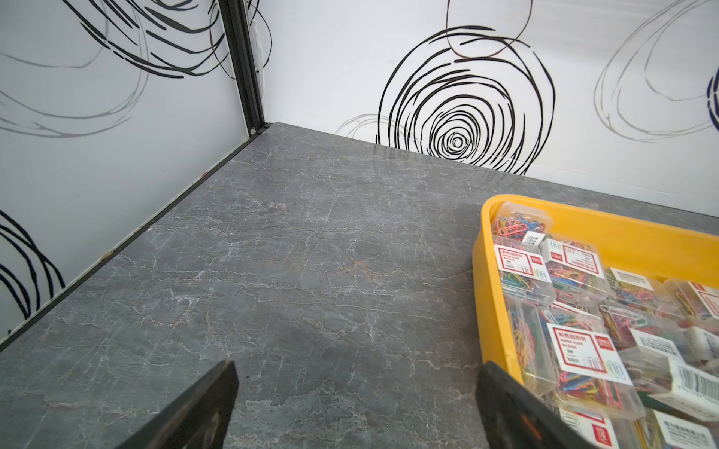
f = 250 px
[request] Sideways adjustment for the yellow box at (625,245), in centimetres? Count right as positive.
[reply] 31.4
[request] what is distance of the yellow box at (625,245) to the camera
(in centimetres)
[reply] 29.4
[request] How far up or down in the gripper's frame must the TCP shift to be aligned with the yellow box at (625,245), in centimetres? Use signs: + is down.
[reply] 6.3
